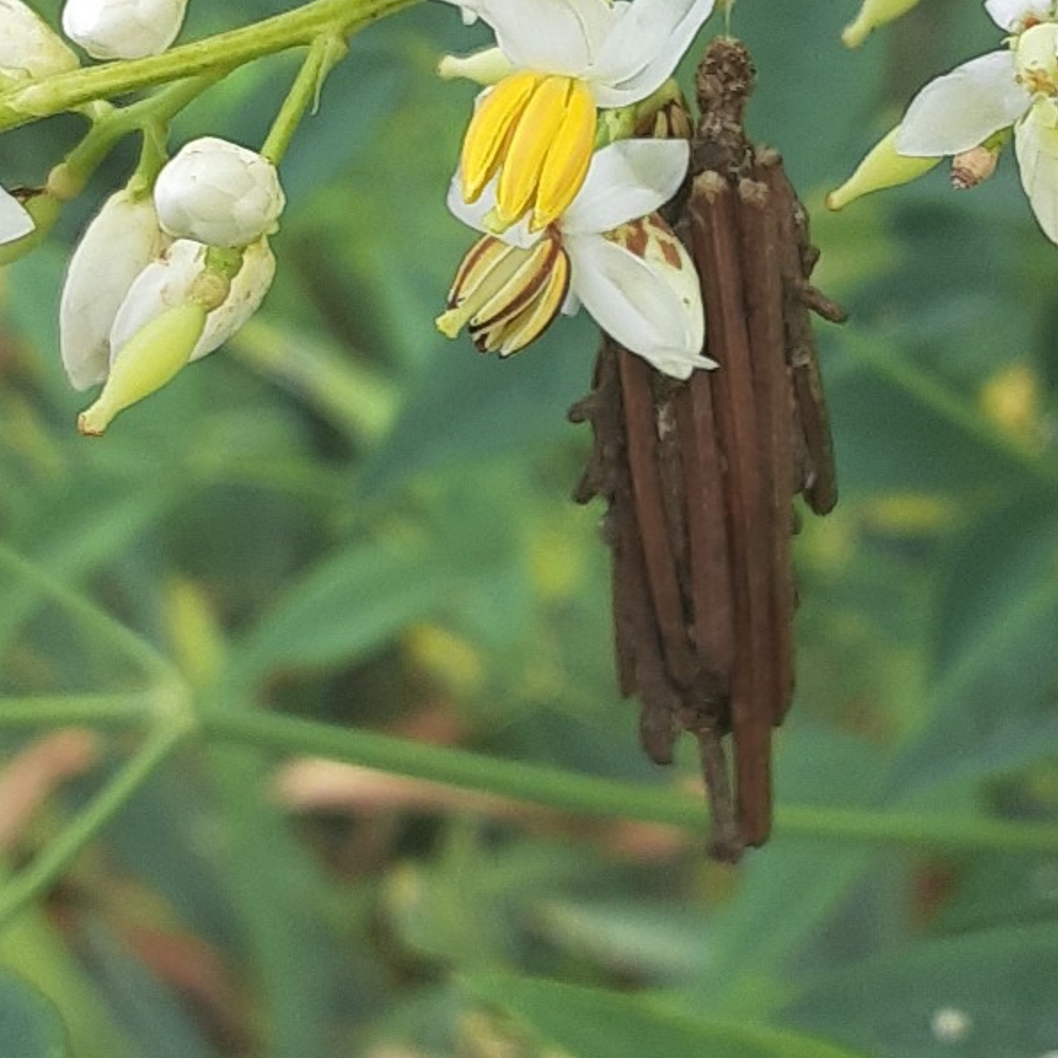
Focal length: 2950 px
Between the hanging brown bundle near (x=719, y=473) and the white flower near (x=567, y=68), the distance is 1.5 cm.
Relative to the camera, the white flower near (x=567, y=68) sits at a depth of 9.0 cm.
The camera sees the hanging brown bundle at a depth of 9.7 cm.
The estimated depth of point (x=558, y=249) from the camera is 9.3 cm.
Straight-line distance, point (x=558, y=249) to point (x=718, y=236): 0.5 cm.
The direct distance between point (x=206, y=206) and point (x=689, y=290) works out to 1.5 cm.
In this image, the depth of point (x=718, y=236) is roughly 9.4 cm.
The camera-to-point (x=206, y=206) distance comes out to 8.9 cm.
